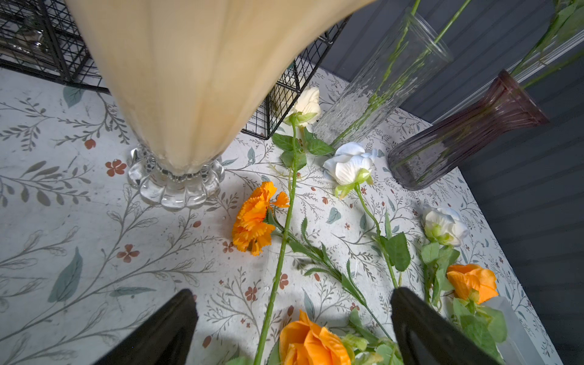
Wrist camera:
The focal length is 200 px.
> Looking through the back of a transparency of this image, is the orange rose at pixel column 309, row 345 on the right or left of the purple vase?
right
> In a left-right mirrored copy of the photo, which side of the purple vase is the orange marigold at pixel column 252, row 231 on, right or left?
right
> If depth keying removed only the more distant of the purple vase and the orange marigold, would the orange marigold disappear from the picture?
no
